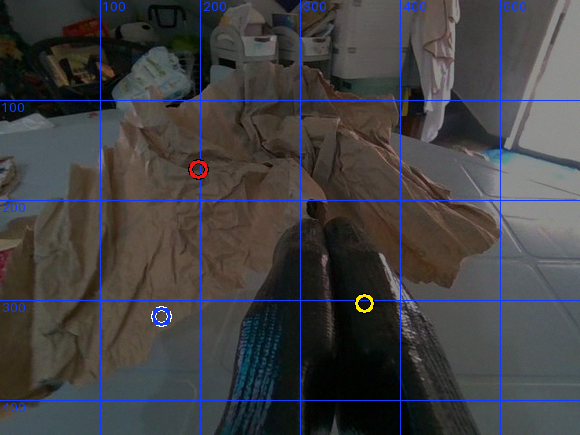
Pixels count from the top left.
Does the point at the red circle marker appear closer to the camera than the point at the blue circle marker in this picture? no
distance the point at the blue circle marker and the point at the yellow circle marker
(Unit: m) ~0.089 meters
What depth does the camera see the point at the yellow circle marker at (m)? ~0.063 meters
